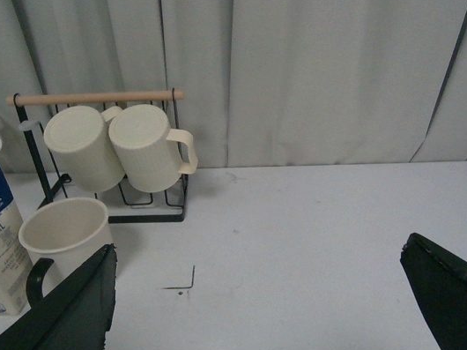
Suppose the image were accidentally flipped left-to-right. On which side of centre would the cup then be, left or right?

Right.

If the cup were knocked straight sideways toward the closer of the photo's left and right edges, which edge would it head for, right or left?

Left.

